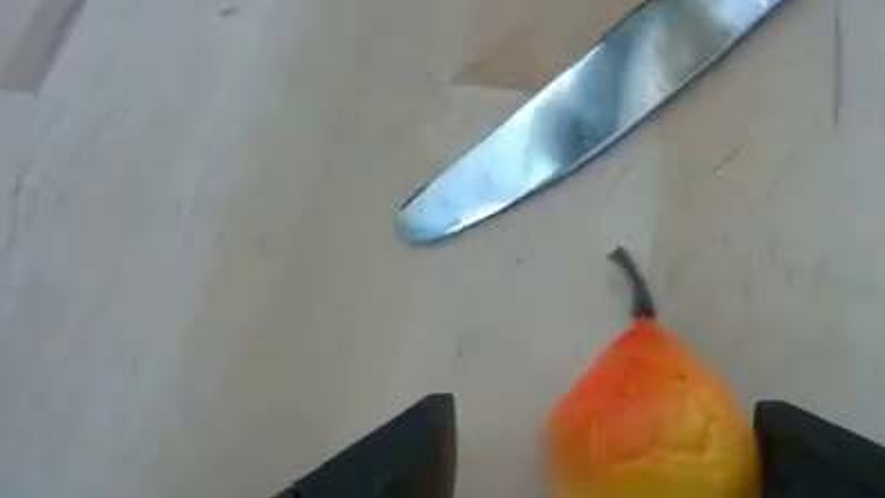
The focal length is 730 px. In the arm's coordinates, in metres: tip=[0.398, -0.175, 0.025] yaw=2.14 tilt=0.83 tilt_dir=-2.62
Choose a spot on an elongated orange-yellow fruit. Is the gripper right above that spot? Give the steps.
Elongated orange-yellow fruit: at (651, 432)
Where the gripper would land: (607, 427)
Gap right in the image: about 0.003 m
Gap up in the image: about -0.007 m
Image right, in the arm's axes = (cos(yaw), sin(yaw)) = (cos(2.14), sin(2.14)) = (-0.539, 0.842)
Image up, in the arm's axes = (-sin(yaw), cos(yaw)) = (-0.842, -0.539)
Move = gap right * image right + gap up * image up = 0.003 * (-0.539, 0.842) + (-0.007) * (-0.842, -0.539) = (0.004, 0.006) m
Goal = tip + move = (0.398, -0.175) + (0.004, 0.006) = (0.402, -0.169) m
Distance to move = sqrt(0.004^2 + 0.006^2) = 0.007 m
Lined up (within 0.02 m)? 0.007 < 0.02, so yes
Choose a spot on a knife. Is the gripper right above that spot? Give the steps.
Knife: at (651, 56)
Where the gripper would land: (607, 427)
Gap right in the image: about 0.013 m
Gap up in the image: about 0.080 m
Image right, in the arm's axes = (cos(yaw), sin(yaw)) = (cos(2.14), sin(2.14)) = (-0.539, 0.842)
Image up, in the arm's axes = (-sin(yaw), cos(yaw)) = (-0.842, -0.539)
Move = gap right * image right + gap up * image up = 0.013 * (-0.539, 0.842) + 0.080 * (-0.842, -0.539) = (-0.074, -0.032) m
Goal = tip + move = (0.398, -0.175) + (-0.074, -0.032) = (0.324, -0.207) m
Distance to move = sqrt((-0.074)^2 + (-0.032)^2) = 0.081 m
Lined up (within 0.02 m)? 0.081 >= 0.02, so no
